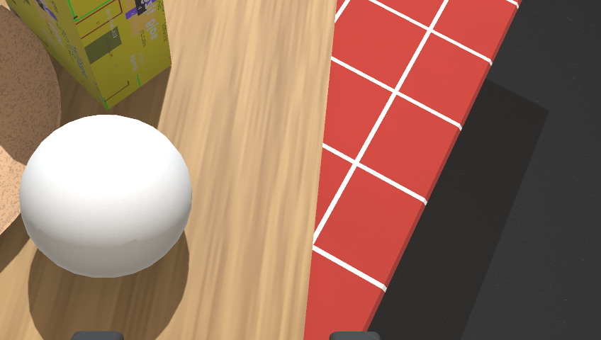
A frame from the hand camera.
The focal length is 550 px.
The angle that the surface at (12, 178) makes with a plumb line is 66°.
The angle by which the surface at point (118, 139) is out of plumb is 67°.
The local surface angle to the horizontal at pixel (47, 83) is 35°.
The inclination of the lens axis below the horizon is 65°.
